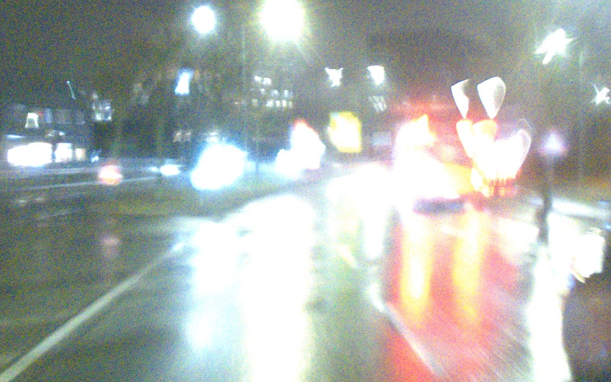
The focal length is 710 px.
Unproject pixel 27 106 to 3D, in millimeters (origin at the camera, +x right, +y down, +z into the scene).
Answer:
(-15011, -4388, 37932)

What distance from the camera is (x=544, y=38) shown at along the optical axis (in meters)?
24.8

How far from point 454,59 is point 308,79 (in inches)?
1625

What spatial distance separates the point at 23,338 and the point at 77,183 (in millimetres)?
18963

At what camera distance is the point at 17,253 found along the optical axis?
11728mm

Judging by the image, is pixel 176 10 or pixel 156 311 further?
pixel 176 10

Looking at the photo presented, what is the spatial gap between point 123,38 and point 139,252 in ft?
41.7

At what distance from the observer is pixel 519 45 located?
25.3m

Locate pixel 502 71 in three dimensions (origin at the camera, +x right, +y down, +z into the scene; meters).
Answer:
(7.24, -4.19, 26.08)

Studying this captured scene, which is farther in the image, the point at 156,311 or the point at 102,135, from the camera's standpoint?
the point at 102,135

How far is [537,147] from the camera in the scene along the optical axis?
75.0 ft

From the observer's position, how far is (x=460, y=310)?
8.05 m

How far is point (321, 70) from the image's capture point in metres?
76.0

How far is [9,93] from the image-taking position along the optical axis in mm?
37433

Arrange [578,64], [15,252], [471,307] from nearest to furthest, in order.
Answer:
[471,307] → [15,252] → [578,64]

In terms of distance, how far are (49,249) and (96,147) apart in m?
12.6

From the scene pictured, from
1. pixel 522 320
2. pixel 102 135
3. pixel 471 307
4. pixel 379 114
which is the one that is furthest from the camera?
pixel 379 114

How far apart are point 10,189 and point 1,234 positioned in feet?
110

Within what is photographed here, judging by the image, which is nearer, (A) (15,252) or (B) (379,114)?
(A) (15,252)

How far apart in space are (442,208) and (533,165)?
5.91m

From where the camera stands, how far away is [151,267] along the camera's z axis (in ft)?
34.4

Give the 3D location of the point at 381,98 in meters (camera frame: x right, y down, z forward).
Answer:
(8.15, -9.49, 76.18)

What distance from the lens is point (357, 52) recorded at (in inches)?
2975
